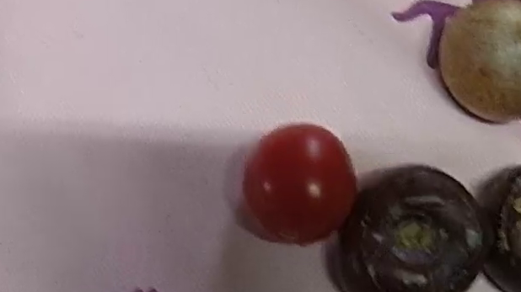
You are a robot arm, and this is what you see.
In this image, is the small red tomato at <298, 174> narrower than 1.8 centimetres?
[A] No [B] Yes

[A] No

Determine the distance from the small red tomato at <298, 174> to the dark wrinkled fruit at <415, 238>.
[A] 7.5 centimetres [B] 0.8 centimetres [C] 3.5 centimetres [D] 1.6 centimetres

[C] 3.5 centimetres

